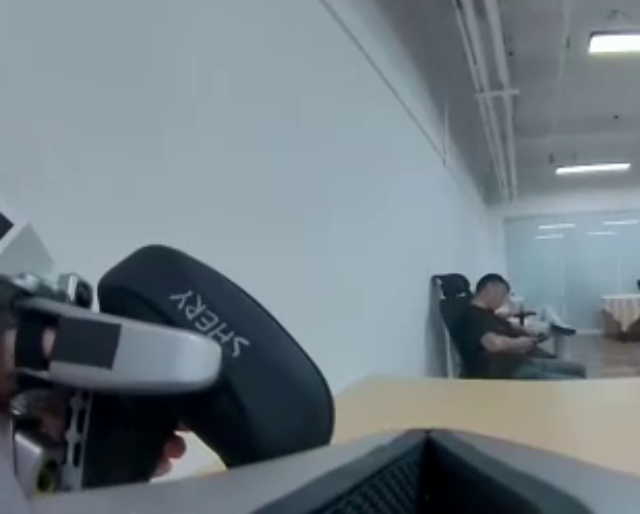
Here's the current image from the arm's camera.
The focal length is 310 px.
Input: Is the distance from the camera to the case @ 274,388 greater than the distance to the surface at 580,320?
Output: No.
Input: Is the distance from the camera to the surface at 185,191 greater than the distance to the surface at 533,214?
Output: No.
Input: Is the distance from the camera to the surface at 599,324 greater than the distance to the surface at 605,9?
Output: Yes.
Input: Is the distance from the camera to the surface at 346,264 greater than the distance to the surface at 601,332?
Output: No.
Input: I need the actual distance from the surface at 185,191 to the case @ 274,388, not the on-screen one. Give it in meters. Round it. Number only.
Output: 0.6
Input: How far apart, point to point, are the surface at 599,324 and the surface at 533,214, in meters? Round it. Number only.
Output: 2.1
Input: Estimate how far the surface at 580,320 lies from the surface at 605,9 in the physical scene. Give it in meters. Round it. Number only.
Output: 4.1
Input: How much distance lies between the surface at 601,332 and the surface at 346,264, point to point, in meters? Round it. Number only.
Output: 4.7
